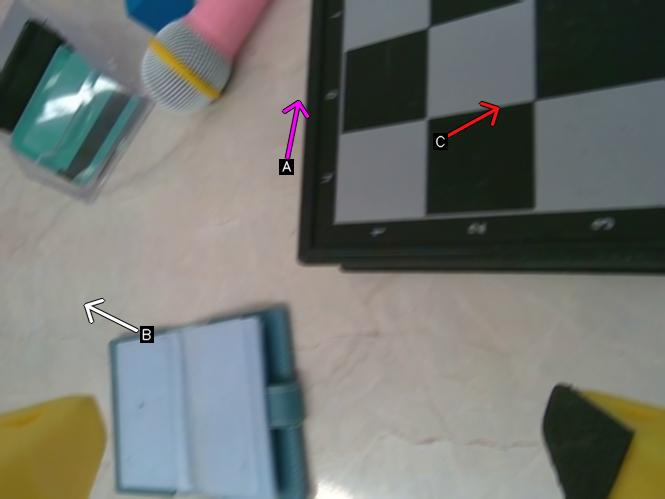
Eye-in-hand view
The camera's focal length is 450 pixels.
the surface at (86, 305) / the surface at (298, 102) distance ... 9.4 in.
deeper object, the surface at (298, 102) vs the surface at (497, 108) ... The surface at (298, 102).
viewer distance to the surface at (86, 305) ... 14.0 in.
